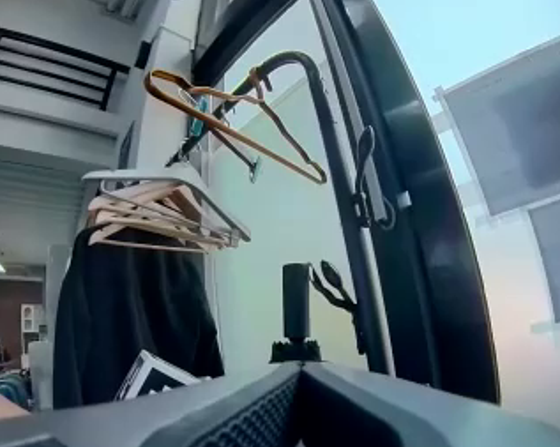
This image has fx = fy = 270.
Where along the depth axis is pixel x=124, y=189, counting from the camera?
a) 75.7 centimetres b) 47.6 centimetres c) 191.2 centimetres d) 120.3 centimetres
b)
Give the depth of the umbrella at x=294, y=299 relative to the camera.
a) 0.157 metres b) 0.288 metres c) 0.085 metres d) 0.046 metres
b)
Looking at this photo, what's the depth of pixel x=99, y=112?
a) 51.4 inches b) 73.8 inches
b)
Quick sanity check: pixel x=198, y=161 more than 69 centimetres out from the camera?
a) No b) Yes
b)
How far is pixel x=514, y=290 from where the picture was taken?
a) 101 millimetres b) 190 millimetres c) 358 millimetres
c)
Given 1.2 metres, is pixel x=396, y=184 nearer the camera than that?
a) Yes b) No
a)
